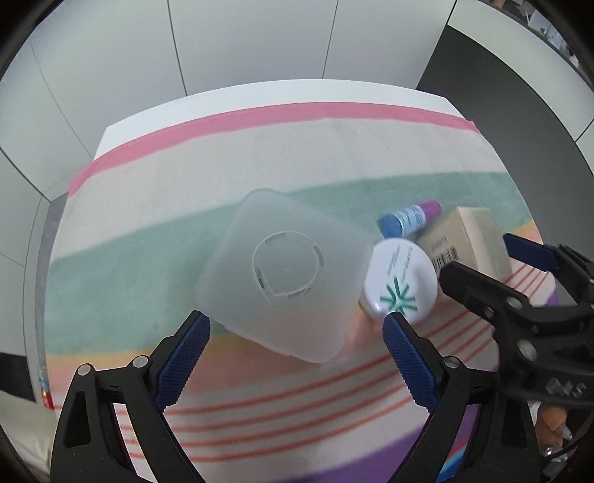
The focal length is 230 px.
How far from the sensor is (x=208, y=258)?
0.133 m

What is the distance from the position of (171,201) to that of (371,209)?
0.477 feet

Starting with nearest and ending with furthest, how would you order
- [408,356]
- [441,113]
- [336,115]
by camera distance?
[408,356], [336,115], [441,113]

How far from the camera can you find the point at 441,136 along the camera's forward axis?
21.0cm

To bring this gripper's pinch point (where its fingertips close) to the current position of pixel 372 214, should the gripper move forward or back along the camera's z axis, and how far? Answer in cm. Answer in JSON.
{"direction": "forward", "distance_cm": 2.5}

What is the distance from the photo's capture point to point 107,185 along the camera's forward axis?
0.484 ft

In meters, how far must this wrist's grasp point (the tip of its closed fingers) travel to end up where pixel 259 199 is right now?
0.073

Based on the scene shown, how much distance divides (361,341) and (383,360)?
0.020m

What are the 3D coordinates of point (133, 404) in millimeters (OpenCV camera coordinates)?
(-48, 45, 43)

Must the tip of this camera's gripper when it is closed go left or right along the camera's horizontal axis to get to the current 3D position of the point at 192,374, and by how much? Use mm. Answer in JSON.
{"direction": "left", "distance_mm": 59}

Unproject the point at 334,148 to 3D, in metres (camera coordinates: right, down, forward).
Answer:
(0.034, -0.087, 0.177)

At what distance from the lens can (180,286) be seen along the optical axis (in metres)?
0.125

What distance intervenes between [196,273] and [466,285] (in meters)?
0.149

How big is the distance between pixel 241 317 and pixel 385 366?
91mm

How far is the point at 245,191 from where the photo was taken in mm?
153

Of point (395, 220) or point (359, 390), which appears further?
point (395, 220)

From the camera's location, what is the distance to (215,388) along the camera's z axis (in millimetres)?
106

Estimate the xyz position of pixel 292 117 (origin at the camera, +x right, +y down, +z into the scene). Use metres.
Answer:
(-0.002, -0.125, 0.188)

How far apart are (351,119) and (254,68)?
0.593 m

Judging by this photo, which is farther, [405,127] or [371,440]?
[405,127]

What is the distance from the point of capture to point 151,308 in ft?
0.387

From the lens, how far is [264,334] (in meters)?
0.115

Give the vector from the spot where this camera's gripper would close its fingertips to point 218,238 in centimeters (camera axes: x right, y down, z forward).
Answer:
(-4.8, -4.3, 0.8)

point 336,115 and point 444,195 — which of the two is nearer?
point 444,195

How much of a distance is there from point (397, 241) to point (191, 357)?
0.424ft

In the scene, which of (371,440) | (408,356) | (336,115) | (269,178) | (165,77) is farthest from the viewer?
(165,77)

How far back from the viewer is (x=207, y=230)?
0.140 m
